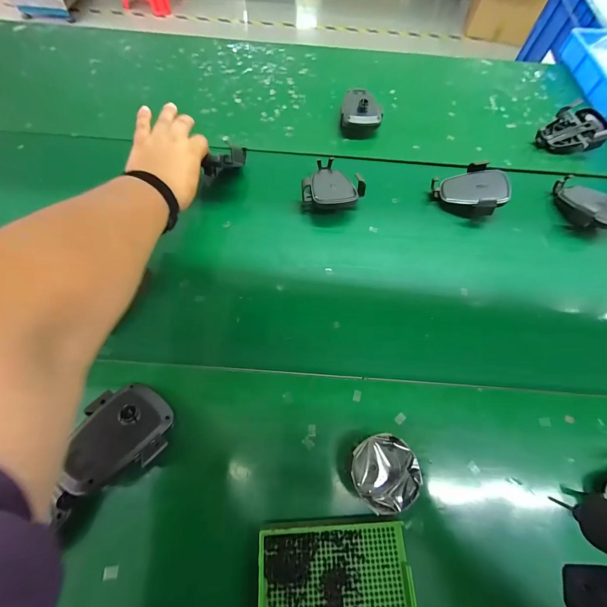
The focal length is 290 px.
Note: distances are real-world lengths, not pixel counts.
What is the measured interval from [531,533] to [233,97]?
31.13 inches

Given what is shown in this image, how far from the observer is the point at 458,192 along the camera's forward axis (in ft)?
1.566

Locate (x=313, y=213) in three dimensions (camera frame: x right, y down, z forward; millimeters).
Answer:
(17, -154, 492)

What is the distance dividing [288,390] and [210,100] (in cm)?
58.7

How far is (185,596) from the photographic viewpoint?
10.92 inches

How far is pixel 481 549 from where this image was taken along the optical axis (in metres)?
0.286

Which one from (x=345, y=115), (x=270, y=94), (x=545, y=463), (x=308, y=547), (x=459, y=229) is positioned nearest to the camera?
(x=308, y=547)

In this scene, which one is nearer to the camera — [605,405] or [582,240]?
[605,405]

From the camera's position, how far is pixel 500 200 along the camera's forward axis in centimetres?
44.1

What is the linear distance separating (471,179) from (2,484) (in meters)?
0.616

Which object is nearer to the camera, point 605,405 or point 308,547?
point 308,547

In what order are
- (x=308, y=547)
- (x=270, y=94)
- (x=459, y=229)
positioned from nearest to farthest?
(x=308, y=547) → (x=459, y=229) → (x=270, y=94)

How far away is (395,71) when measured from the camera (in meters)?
0.633

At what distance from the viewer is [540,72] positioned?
64.1 cm

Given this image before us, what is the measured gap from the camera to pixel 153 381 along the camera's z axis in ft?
1.097

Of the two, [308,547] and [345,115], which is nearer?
[308,547]

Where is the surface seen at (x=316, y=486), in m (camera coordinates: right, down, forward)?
(0.014, 0.194, 0.305)

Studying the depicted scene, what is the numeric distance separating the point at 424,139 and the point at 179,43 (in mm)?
579

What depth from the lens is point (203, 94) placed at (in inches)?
22.94

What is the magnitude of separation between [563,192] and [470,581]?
0.583 meters

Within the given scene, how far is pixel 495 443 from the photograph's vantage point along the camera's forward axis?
0.331 metres

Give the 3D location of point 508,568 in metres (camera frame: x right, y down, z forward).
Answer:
(0.194, 0.251, 0.272)

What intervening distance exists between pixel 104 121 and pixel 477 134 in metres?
0.720
